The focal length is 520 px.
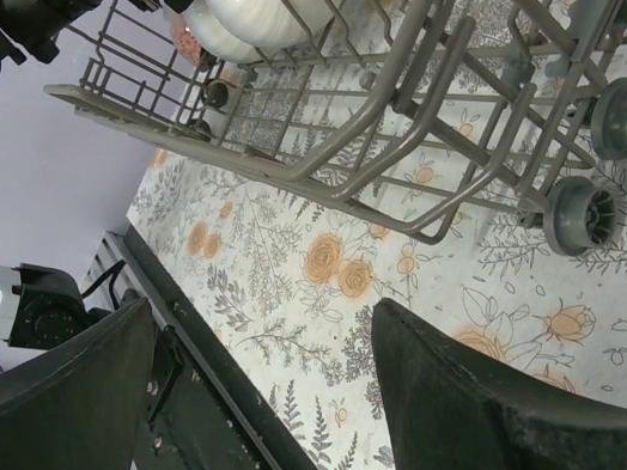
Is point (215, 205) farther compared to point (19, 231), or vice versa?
point (19, 231)

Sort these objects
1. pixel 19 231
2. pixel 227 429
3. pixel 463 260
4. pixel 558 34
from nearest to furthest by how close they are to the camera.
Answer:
1. pixel 558 34
2. pixel 463 260
3. pixel 227 429
4. pixel 19 231

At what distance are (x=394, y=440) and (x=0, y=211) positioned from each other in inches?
30.37

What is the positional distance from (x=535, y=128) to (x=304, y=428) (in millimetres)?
233

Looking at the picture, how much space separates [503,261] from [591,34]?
123 mm

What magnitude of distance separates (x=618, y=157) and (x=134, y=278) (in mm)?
545

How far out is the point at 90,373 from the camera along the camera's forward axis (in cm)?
9.1

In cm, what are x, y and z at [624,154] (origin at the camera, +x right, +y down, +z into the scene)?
(13.4, -3.5, 23.7)

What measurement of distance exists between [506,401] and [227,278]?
0.422 metres

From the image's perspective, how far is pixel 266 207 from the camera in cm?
47.7

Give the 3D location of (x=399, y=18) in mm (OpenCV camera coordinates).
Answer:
(66, -171, 417)

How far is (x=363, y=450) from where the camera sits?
0.307m

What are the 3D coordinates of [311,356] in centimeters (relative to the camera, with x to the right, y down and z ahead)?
(-0.2, 8.6, 36.5)

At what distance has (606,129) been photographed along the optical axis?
23.4 cm

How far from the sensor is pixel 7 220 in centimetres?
73.0

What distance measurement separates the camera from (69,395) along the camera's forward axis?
81mm

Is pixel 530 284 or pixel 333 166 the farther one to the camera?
pixel 333 166

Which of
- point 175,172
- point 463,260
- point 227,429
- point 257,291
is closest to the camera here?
point 463,260

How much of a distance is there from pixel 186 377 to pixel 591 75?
40.4cm

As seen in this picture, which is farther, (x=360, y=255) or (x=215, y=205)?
(x=215, y=205)

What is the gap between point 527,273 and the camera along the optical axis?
0.891ft

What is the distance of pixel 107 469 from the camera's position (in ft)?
0.327

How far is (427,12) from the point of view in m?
0.150
